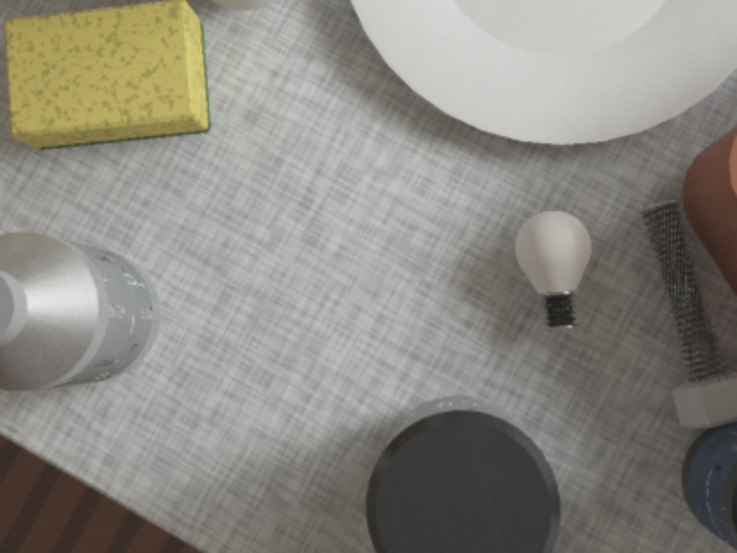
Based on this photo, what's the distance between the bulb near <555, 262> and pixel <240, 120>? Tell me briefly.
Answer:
17.2 cm or so.
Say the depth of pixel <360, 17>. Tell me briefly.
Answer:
50.7 cm, roughly.
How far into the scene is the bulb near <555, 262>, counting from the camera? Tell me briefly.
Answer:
47.7 cm or so.
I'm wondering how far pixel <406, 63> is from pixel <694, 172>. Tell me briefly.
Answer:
Close to 14.6 cm.
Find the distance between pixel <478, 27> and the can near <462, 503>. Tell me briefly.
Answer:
It comes to 24.0 cm.
